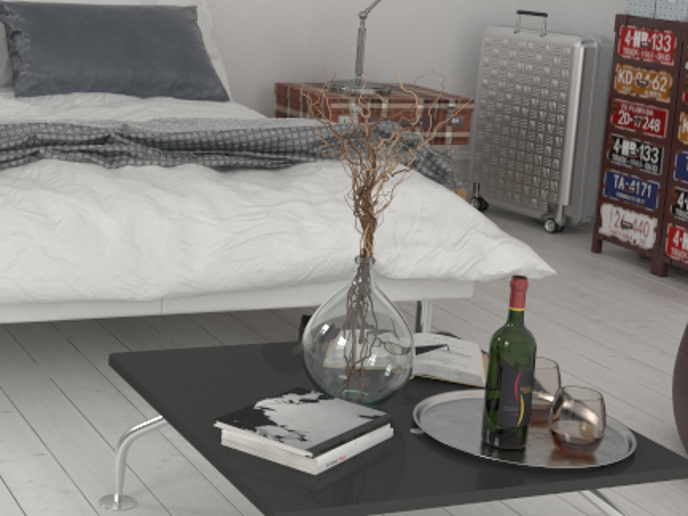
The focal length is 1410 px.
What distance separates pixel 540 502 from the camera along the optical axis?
318 cm

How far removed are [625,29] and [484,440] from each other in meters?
3.25

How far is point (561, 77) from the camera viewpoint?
232 inches

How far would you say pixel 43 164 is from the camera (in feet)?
12.1

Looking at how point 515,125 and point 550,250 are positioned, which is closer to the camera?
point 550,250

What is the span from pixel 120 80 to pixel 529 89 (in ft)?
6.11

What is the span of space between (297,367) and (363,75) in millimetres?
3544

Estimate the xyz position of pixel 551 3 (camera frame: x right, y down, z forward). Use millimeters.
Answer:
(913, -1125, 6336)

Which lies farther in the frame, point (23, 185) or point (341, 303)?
point (23, 185)

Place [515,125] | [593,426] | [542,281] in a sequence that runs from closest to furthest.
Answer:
[593,426] < [542,281] < [515,125]

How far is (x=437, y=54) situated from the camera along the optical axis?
645 centimetres

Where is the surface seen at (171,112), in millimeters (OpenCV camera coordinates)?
(-568, -480, 4621)

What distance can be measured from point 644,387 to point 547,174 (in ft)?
6.77

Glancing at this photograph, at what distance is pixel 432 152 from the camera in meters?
4.23

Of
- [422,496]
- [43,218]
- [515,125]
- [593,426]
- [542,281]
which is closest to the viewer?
[422,496]

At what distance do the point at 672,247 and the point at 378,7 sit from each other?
1.74m

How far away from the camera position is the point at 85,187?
353 centimetres

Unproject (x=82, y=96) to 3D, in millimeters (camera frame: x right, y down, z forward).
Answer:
(-931, -575, 4955)

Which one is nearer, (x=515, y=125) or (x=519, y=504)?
(x=519, y=504)

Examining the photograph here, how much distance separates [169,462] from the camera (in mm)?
3182

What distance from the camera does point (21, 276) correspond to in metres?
3.29

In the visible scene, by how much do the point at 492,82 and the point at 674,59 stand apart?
108 centimetres

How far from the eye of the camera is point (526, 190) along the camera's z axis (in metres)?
6.09
